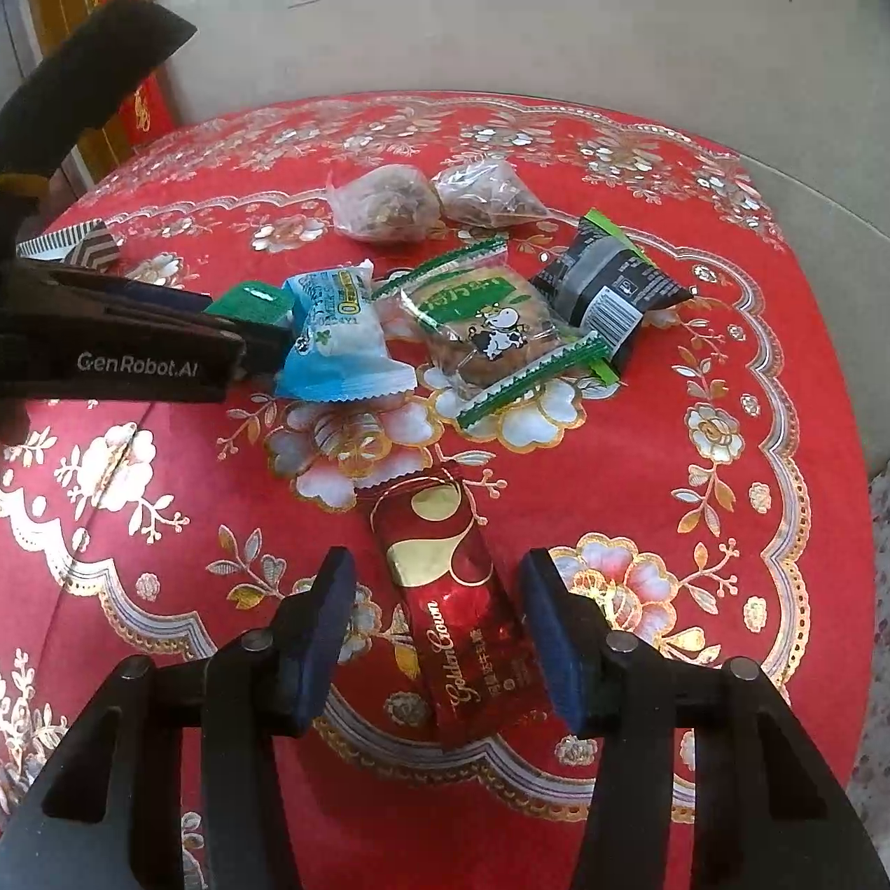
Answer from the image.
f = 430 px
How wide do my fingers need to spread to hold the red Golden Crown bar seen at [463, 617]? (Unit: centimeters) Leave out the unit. 3
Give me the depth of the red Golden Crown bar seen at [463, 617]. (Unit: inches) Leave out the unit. 4
